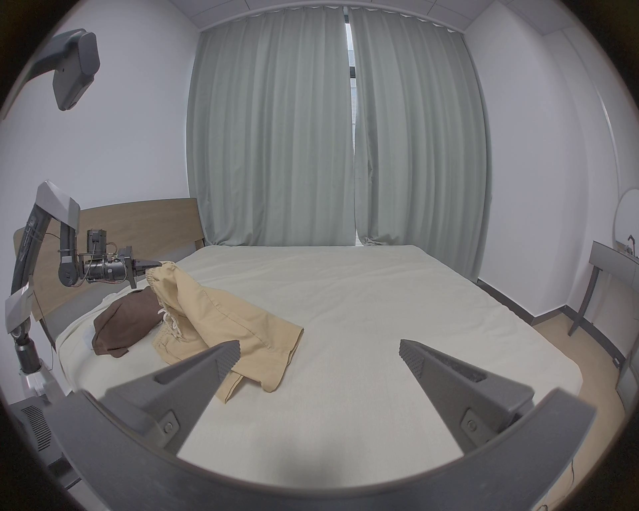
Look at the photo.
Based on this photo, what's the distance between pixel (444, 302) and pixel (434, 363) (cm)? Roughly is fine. 71 cm.
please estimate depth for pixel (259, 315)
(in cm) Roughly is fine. 44 cm.
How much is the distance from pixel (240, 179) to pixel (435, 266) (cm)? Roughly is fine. 163 cm.
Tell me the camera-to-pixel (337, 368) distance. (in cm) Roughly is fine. 36 cm.
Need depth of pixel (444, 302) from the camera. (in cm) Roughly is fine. 59 cm.
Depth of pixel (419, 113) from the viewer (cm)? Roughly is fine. 105 cm.
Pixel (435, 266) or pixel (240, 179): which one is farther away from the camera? Pixel (240, 179).
